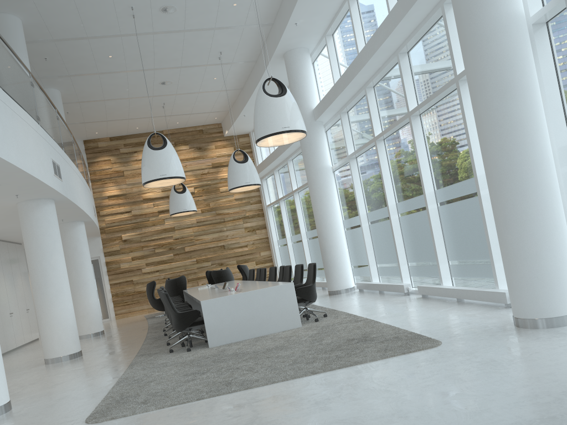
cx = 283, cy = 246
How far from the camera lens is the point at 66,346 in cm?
924

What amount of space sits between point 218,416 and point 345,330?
123 inches

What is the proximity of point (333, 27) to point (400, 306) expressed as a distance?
6763mm

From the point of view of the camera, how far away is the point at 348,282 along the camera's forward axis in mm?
12051

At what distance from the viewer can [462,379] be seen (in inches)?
149

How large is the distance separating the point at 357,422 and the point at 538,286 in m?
2.69

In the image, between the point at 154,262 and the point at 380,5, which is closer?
the point at 380,5

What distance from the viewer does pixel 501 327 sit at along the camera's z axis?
526 centimetres

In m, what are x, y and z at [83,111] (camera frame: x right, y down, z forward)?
(-6.17, -4.17, 15.18)

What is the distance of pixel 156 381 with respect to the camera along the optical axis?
5.81 meters

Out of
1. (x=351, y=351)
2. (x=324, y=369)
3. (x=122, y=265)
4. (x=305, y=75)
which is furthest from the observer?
(x=122, y=265)

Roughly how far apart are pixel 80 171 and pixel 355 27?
783 cm

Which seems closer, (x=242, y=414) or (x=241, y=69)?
(x=242, y=414)

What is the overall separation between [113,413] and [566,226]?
15.9ft

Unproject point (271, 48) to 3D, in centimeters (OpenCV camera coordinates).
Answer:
(-31, -498, 1233)

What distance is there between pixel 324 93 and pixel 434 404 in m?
10.6

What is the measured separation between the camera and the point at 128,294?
18.1 m

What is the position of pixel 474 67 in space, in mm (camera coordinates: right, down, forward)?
(1978, -1855, 5093)

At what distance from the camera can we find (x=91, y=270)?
13.2 metres

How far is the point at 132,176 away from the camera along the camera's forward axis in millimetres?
18349

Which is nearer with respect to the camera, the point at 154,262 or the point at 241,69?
the point at 241,69

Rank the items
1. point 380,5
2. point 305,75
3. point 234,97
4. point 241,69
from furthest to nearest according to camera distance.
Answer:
point 234,97 > point 241,69 > point 305,75 > point 380,5

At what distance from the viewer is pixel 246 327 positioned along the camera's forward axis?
765cm
